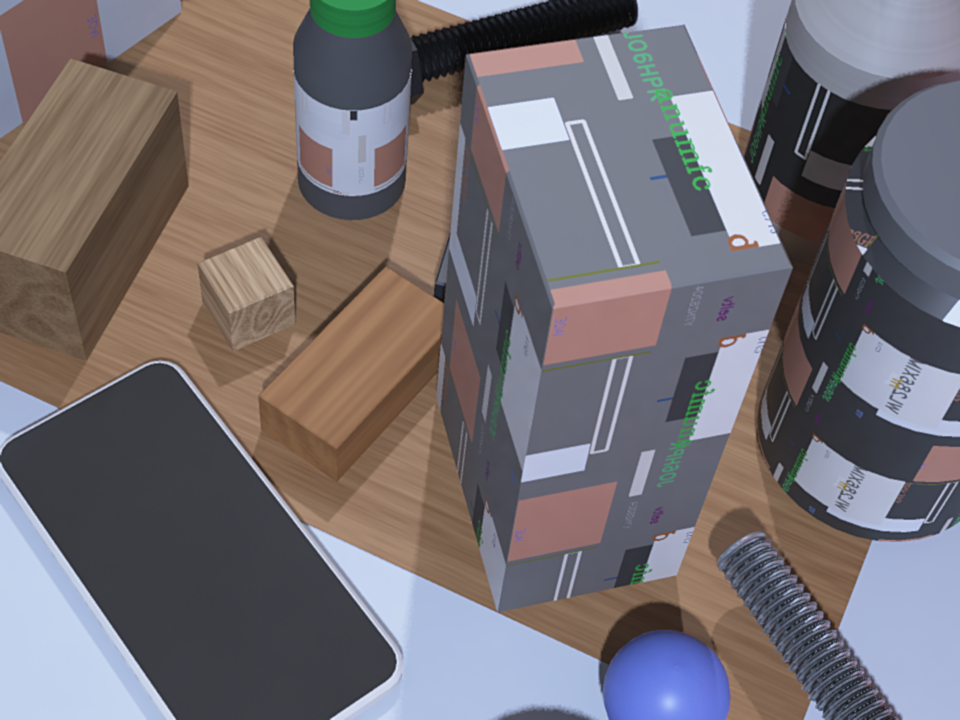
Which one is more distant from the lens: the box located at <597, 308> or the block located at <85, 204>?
The block
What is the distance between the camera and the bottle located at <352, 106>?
58.3 centimetres
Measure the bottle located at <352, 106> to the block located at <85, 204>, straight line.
9.9 centimetres
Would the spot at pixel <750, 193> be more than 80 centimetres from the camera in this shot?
No
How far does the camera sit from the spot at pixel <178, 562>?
54.2 centimetres
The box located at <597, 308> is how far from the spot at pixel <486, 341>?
8.5 centimetres
